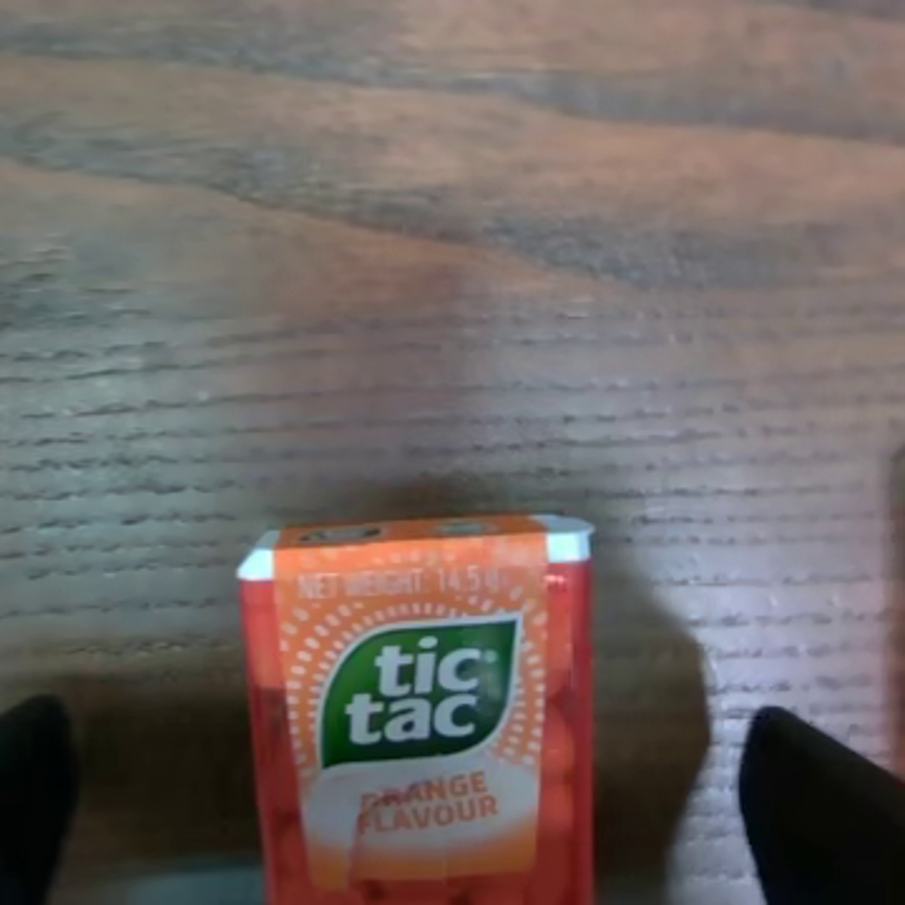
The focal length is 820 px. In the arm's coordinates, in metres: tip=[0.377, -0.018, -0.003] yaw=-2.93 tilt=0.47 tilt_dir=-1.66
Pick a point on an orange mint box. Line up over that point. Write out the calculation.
Orange mint box: at (416, 617)
Spot straight below the gripper: (391, 756)
Error right in the picture: about 0.001 m
Error up in the picture: about 0.019 m
Picture right, in the arm's axes = (cos(yaw), sin(yaw)) = (cos(-2.93), sin(-2.93)) = (-0.978, -0.210)
Picture up, in the arm's axes = (-sin(yaw), cos(yaw)) = (0.210, -0.978)
Move = error right * picture right + error up * picture up = 0.001 * (-0.978, -0.210) + 0.019 * (0.210, -0.978) = (0.003, -0.019) m
Target = tip + move = (0.377, -0.018) + (0.003, -0.019) = (0.380, -0.037) m
Length of the move = sqrt(0.003^2 + (-0.019)^2) = 0.019 m
Lined up already (within 0.02 m)? 0.019 < 0.02, so yes
